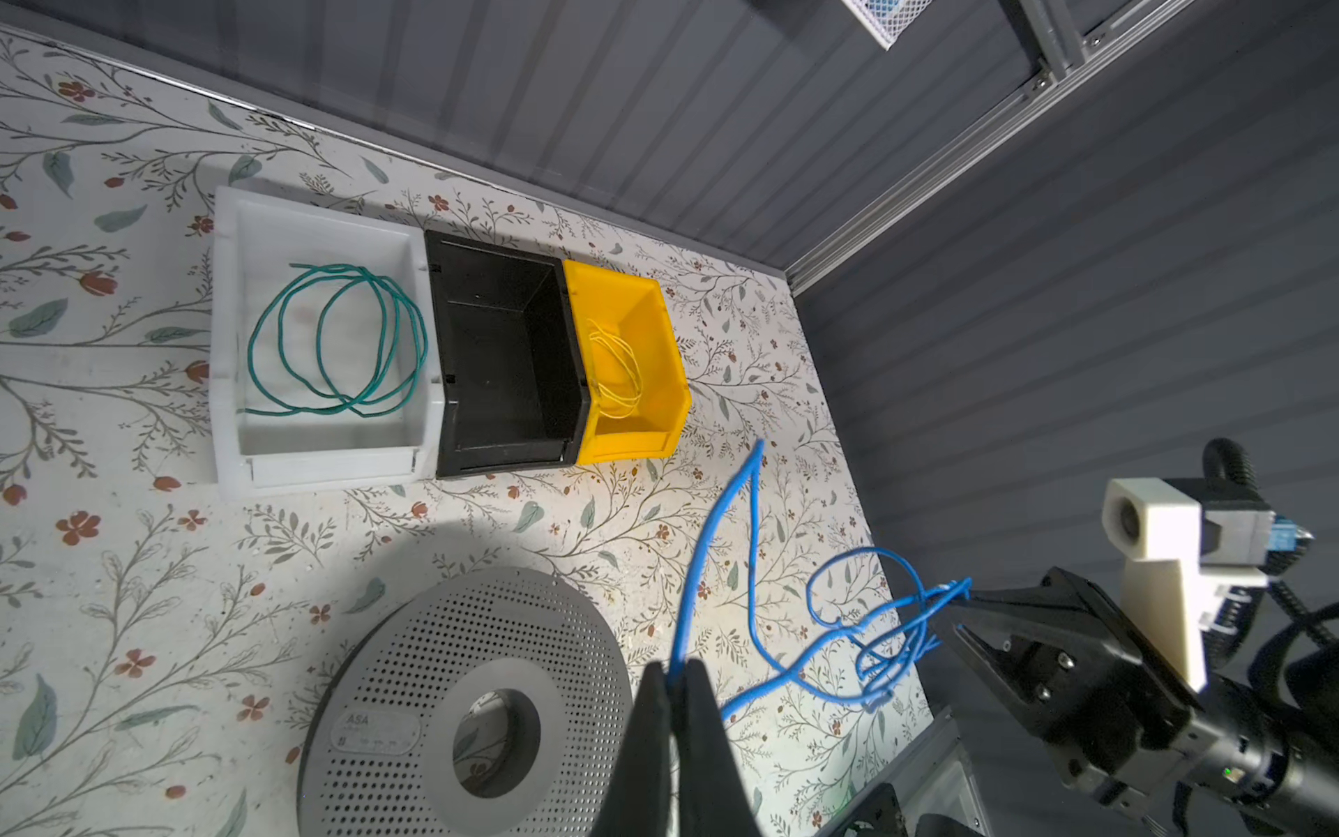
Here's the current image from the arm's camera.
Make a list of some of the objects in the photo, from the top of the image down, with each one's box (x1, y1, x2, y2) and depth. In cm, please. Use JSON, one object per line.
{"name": "white bin", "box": [209, 187, 445, 499], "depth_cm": 32.0}
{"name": "black bin", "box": [425, 231, 590, 477], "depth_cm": 45.9}
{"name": "yellow bin", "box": [563, 260, 691, 465], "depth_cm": 53.7}
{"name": "yellow cable", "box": [589, 324, 643, 418], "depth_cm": 55.1}
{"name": "gray perforated disc", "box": [298, 568, 630, 837], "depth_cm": 26.1}

